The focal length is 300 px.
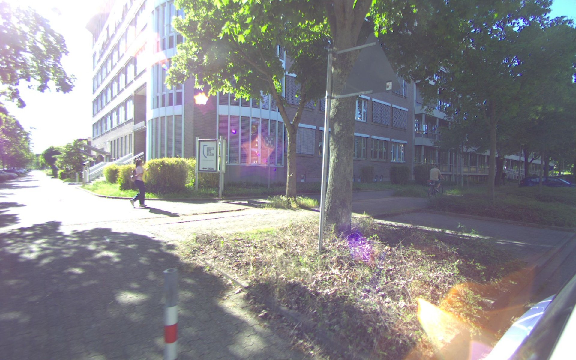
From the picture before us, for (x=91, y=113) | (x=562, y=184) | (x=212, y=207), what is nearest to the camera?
(x=212, y=207)

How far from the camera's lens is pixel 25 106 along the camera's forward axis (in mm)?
10592

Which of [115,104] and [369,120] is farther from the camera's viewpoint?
[115,104]

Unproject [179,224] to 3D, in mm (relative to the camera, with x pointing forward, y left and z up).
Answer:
(7025, 2466, -1081)

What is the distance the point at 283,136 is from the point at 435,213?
17753 millimetres

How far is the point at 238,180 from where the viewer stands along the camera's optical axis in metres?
17.2

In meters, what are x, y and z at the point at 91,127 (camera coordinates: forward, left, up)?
(48.44, 31.32, 7.74)

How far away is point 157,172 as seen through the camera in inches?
507

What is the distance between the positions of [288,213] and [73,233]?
17.4ft

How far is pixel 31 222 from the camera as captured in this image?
6825 millimetres

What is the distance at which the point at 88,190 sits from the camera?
52.2 feet

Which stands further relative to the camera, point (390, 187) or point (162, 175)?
point (390, 187)

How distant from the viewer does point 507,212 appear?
973 cm

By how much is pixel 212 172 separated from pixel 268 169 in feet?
20.6

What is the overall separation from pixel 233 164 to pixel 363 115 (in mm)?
15375

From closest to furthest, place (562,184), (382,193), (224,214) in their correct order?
(224,214)
(382,193)
(562,184)

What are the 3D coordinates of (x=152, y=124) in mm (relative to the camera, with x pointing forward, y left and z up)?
(20576, 9121, 3488)

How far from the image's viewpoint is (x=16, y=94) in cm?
1031

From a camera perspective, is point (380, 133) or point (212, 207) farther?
point (380, 133)

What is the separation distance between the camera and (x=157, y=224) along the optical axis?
22.4 feet

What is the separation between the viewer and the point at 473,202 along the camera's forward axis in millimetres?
10617

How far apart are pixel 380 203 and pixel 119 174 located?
1203cm

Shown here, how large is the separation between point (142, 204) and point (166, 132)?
10.2 m
